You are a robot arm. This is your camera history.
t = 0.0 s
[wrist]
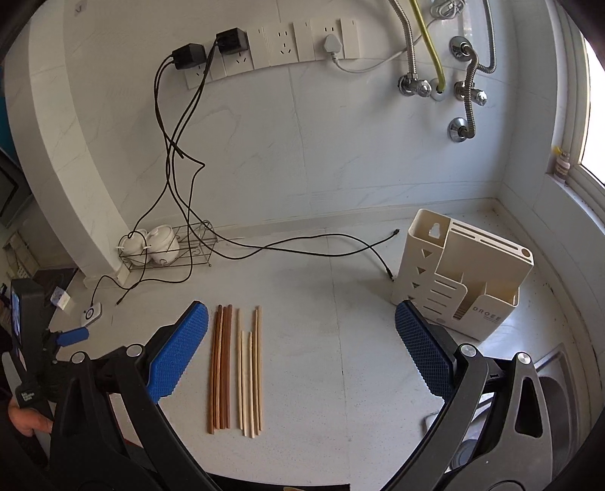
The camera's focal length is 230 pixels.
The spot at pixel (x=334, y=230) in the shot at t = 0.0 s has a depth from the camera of 58.0 cm.
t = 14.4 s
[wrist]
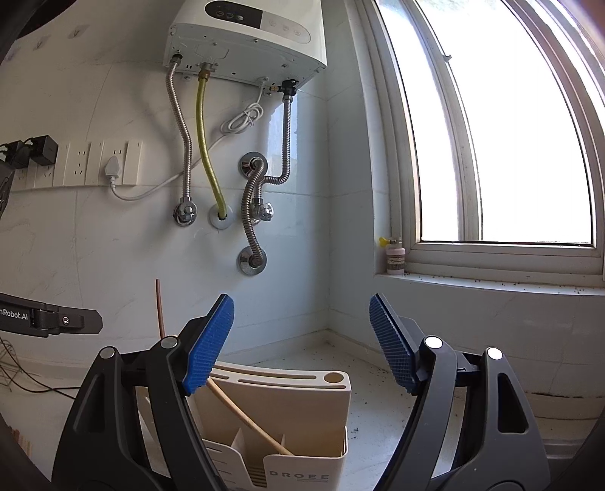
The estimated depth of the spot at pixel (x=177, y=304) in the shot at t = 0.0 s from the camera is 46.8 cm.
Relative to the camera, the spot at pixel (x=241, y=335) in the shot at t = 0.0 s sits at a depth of 39.5 cm.
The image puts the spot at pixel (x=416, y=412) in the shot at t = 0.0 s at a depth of 24.0 cm.
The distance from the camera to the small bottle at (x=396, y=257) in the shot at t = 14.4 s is 46.4 cm.
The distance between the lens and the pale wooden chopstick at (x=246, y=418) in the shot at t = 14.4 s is 14.3 cm.
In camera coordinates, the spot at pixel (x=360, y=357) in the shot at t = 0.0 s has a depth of 33.4 cm.
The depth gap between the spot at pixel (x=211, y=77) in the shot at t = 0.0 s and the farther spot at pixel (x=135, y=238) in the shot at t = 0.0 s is 19.0 cm.
